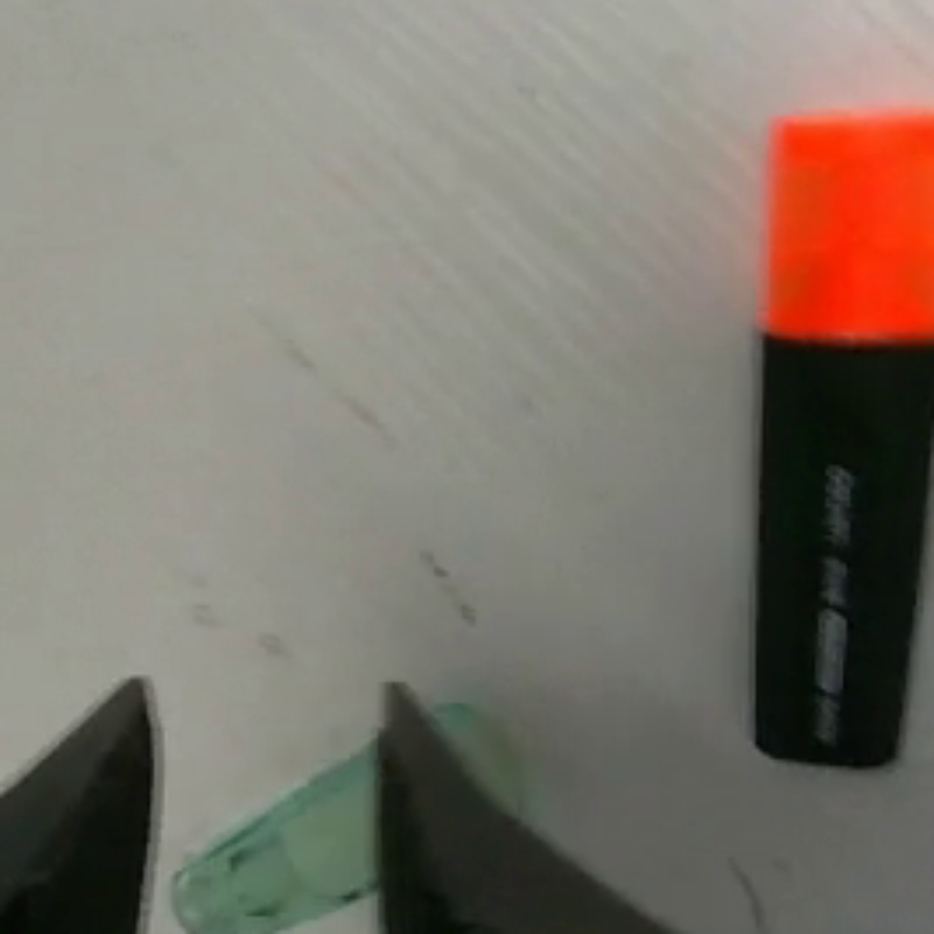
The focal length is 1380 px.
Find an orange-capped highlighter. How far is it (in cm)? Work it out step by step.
Pixel: (862, 183)
Edges: (831, 764), (868, 115)
Apparent size = √((868 - 831)² + (764 - 115)²) = 650 px
True size ≈ 10.3 cm
Distance = focal length · true size / apparent size = 1380 · 10.3 / 650 = 21.9 cm
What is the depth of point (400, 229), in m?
0.241
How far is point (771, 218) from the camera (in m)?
0.211
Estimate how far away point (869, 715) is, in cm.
22.3
